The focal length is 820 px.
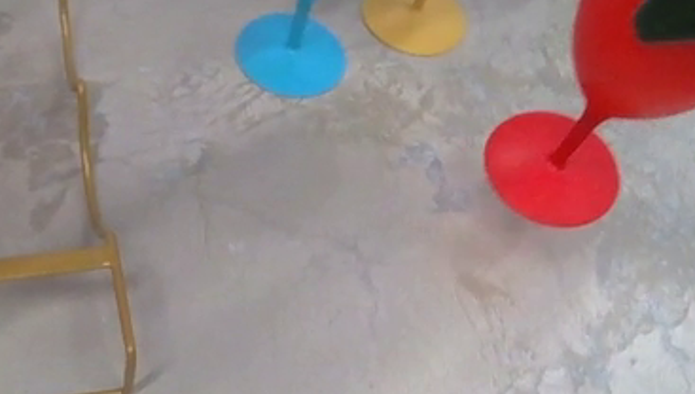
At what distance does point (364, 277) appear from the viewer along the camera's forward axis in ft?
1.561

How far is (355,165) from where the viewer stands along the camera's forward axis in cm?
52.0

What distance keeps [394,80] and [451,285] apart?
6.12 inches

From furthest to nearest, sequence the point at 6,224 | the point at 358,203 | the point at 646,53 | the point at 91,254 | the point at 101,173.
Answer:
the point at 358,203
the point at 101,173
the point at 6,224
the point at 91,254
the point at 646,53

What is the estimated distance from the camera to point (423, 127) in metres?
0.553

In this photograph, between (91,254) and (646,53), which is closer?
(646,53)

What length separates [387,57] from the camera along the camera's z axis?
0.582 m

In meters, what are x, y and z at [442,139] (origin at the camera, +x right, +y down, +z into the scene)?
(0.058, -0.036, 0.551)

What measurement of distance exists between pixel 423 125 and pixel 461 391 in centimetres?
18.2

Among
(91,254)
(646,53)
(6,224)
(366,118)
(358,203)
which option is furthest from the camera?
(366,118)

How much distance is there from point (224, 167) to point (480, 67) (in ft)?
0.673

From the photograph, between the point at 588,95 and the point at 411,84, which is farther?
the point at 411,84

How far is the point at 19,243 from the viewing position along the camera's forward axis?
1.405 feet

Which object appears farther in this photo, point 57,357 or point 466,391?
point 466,391

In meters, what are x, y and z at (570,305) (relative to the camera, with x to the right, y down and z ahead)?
(0.127, 0.065, 0.501)

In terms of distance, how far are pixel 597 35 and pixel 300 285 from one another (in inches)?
7.66

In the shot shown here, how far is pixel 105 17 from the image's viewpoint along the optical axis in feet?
1.768

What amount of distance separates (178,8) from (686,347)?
1.250ft

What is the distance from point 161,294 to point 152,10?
0.714 feet

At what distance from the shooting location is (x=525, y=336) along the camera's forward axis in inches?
18.95

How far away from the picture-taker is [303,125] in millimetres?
528

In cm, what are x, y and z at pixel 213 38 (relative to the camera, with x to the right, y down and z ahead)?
(-9.1, -10.5, 55.2)

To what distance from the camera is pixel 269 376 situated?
1.393ft
